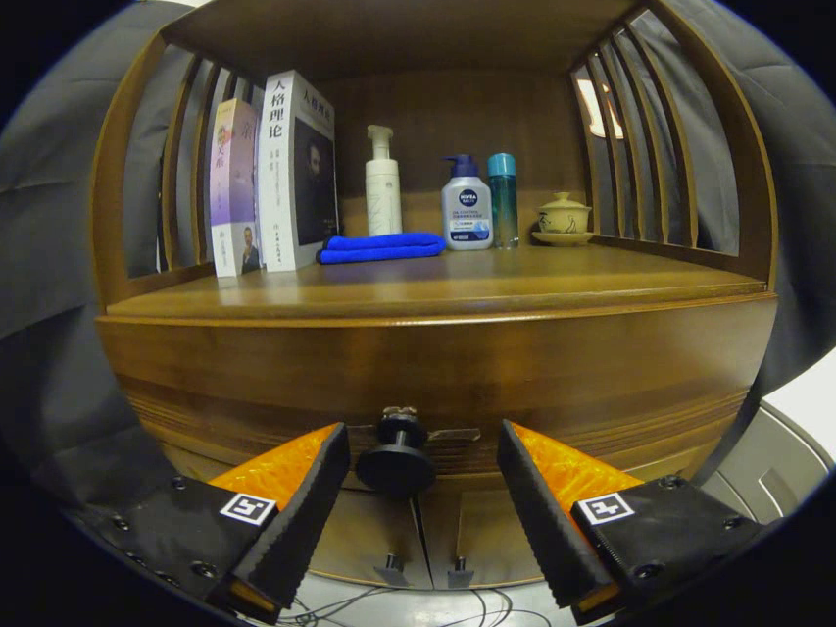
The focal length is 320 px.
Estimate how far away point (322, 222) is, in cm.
37.6
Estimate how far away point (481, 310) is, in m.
0.146
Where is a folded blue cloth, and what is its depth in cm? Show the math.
Location: (382, 247)
Opposite edges: (321, 251), (444, 242)
Size in pixels = √((444 − 321)² + (251 − 242)²) = 123 px
Real size ≈ 13.2 cm
Depth = focal length × real size ÷ size in pixels = 320 × 13.2 ÷ 123 = 34.3 cm
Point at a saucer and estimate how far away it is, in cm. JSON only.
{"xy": [564, 240], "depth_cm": 38.0}
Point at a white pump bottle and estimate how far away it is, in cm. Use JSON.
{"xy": [382, 186], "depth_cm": 36.6}
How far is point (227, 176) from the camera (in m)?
0.264
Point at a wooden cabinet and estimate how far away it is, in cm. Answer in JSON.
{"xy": [432, 368], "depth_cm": 15.0}
